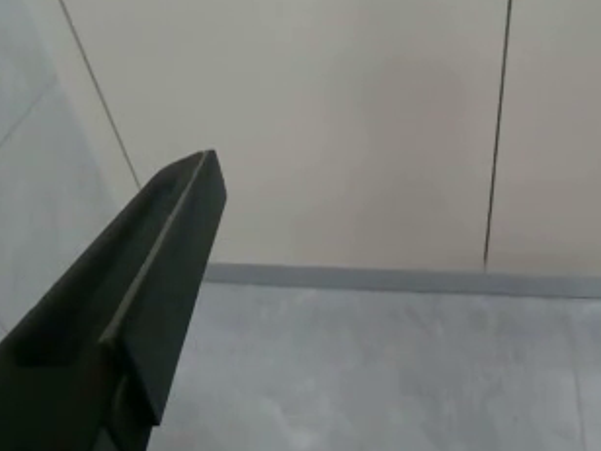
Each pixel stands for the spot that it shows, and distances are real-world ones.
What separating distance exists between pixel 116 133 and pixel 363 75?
294mm

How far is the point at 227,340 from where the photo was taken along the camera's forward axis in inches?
33.97

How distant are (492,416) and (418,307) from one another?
0.175 metres

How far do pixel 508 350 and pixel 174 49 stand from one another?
0.533 metres

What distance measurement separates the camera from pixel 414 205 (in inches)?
28.25

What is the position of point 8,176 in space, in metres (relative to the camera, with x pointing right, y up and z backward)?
(-0.260, 0.046, -0.627)

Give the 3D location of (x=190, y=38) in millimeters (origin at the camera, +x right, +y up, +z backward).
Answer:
(-101, 176, -614)

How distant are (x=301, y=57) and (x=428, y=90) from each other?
12.4 centimetres

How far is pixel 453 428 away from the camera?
0.746 meters

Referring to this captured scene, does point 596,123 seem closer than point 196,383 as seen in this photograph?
Yes

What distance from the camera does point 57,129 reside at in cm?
69.5

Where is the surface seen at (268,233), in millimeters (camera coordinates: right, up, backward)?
(-36, -8, -802)

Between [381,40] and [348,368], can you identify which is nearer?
[381,40]

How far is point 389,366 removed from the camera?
0.808m

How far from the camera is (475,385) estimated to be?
77.3 centimetres

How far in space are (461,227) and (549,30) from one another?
0.917ft

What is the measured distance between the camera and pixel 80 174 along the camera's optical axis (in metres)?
0.738

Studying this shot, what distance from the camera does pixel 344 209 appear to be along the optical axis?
746 millimetres

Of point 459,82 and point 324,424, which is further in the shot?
point 324,424

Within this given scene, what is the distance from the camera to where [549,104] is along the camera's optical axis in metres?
0.563

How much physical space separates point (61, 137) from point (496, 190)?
45.7 cm
